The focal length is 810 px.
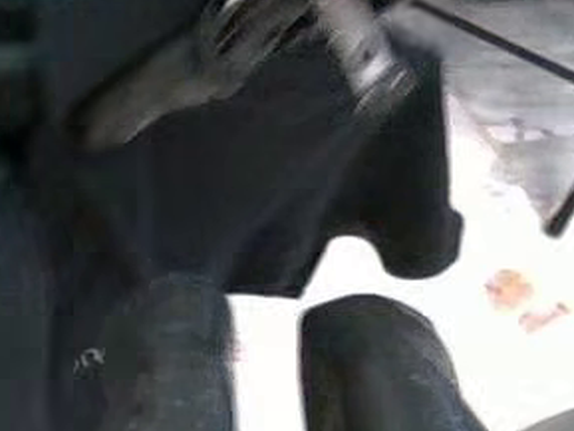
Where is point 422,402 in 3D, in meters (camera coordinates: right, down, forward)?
(0.011, 0.016, 0.069)

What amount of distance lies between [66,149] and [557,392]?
89.1 cm

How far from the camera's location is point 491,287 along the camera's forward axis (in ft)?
3.501

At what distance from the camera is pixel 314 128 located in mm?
273

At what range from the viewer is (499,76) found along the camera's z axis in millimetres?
1314

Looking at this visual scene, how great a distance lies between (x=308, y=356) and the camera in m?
0.086

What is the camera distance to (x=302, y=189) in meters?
0.291

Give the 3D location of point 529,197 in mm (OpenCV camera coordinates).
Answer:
(337, -23, 1171)

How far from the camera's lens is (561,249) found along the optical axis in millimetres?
1125

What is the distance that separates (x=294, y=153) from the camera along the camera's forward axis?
10.91 inches

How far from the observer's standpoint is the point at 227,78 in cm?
21.6

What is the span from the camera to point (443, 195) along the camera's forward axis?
0.321m

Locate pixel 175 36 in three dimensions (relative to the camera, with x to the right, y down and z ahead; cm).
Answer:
(-2.9, -4.6, 21.2)

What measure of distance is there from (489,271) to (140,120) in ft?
3.007

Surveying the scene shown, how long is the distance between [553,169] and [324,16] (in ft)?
3.514
